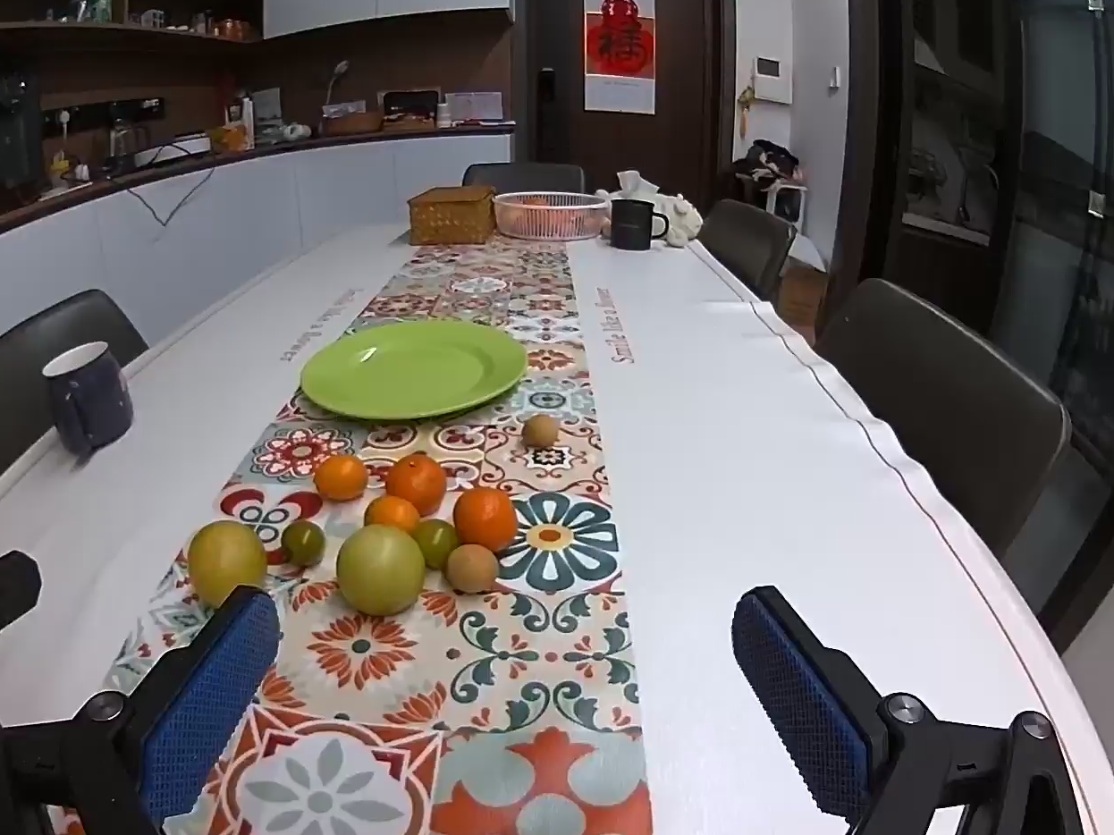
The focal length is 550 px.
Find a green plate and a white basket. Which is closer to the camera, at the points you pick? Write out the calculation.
Green plate: pixel (426, 368), depth ≈ 55.2 cm
White basket: pixel (525, 215), depth ≈ 109.5 cm
Comparison: 55.2 < 109.5
Closer to the camera: green plate
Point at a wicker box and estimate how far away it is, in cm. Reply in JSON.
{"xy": [455, 215], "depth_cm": 105.9}
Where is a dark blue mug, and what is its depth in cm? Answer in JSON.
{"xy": [93, 409], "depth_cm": 41.6}
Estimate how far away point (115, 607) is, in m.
0.274
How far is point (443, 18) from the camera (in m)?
1.761
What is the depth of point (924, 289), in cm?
171.9
